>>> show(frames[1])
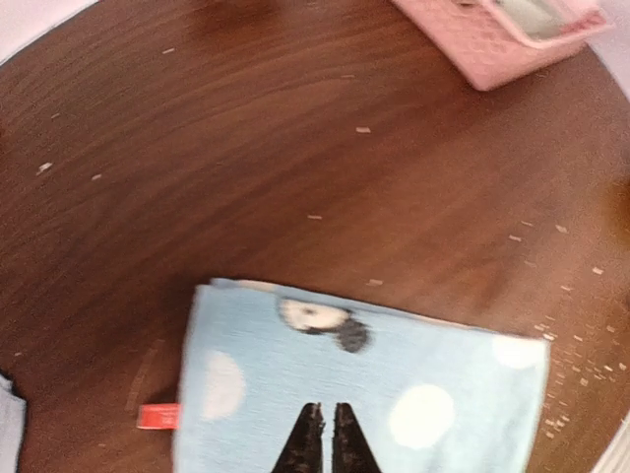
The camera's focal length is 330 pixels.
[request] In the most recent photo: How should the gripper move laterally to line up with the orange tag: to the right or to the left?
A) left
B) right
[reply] A
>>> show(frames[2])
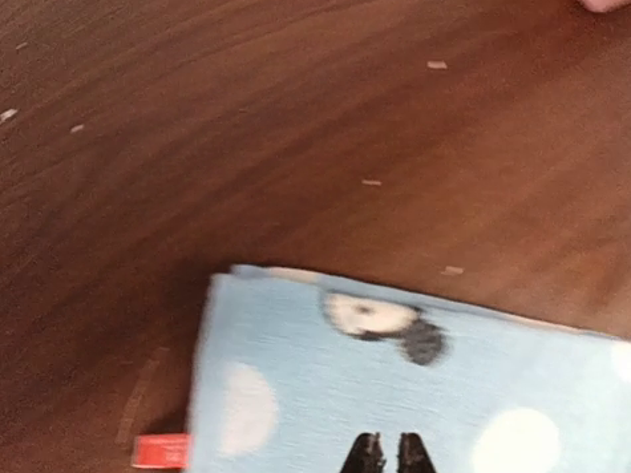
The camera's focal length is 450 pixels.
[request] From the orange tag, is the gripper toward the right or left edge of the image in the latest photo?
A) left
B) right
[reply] B
